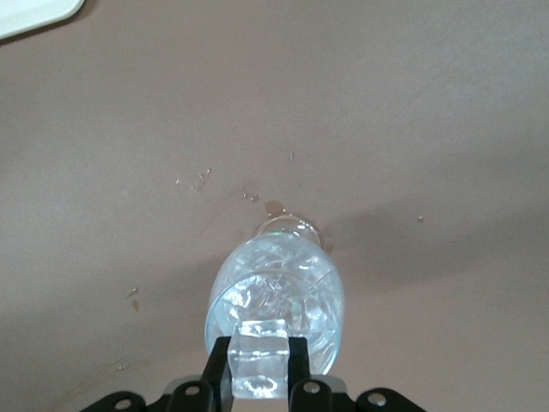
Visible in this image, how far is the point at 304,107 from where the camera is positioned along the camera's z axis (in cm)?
36.0

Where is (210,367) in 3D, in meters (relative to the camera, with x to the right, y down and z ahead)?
(-0.022, 0.056, 0.132)

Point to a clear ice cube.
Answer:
(262, 357)

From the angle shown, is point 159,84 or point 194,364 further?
point 194,364

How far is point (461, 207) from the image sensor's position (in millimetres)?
356

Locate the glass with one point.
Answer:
(276, 291)

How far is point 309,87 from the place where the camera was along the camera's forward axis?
1.173 feet

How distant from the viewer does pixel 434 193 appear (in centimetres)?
35.7

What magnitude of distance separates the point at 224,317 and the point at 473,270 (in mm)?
284

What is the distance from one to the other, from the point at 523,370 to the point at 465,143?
23.3cm

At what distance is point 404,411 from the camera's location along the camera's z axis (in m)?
0.100

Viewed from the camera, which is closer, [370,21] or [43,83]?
[370,21]

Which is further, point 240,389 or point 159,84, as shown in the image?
point 159,84

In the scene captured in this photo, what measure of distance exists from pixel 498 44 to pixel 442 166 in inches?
4.65

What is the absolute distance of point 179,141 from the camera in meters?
0.371

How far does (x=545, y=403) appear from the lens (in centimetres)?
36.7

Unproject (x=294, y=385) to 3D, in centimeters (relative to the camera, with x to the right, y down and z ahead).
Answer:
(0.6, 5.5, 11.6)

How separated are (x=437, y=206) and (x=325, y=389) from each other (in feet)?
0.940

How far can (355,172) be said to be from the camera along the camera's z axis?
0.361 m
